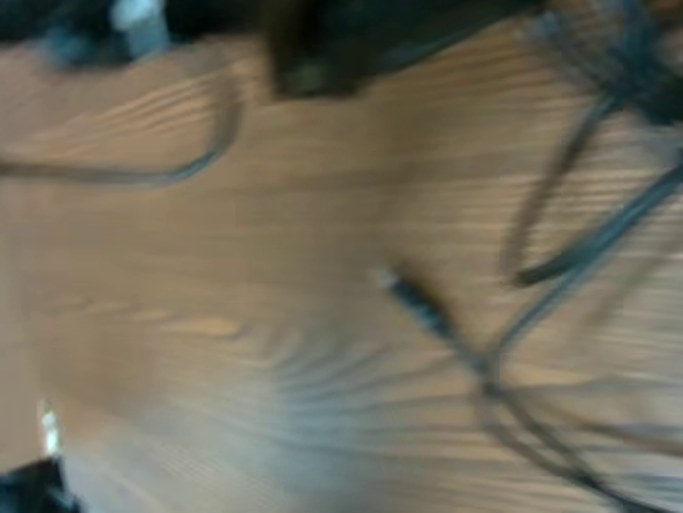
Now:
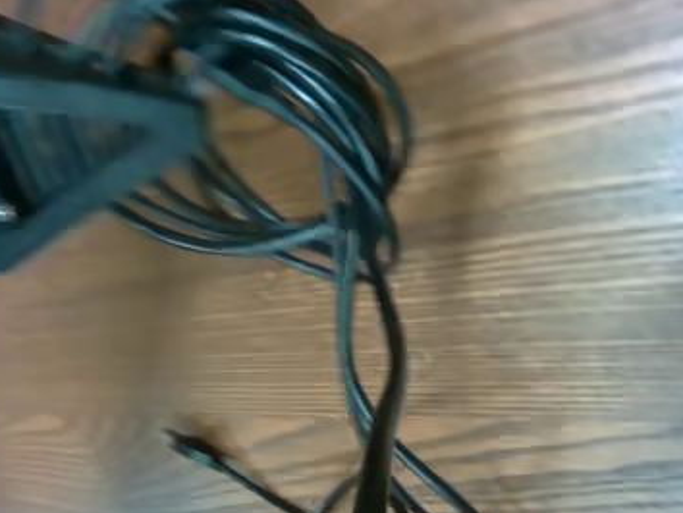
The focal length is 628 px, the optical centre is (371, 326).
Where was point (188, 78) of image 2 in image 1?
moved
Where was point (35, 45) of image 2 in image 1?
moved
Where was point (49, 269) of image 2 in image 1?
[244, 150]
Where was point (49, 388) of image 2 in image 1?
[225, 289]
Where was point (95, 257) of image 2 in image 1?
[308, 138]
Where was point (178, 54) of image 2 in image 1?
moved
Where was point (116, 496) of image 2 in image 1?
[291, 419]
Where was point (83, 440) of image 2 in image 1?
[260, 352]
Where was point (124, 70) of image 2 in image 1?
moved
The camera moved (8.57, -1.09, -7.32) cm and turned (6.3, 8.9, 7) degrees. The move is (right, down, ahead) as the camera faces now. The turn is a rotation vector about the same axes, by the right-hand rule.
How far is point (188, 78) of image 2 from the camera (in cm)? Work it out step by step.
Same point in image 1: it moved, so can't triangulate
Depth by eye ≈ 18.5 cm
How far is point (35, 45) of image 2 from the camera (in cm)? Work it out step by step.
Same point in image 1: it moved, so can't triangulate
Depth by eye ≈ 17.3 cm
